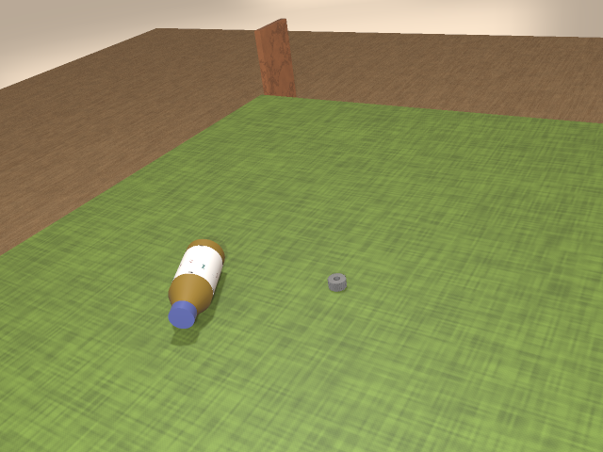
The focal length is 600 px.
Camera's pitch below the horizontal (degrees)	31°
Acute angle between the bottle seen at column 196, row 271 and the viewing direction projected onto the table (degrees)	9°
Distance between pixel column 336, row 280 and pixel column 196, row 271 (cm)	16.9cm
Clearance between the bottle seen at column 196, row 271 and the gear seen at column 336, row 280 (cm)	13.5cm
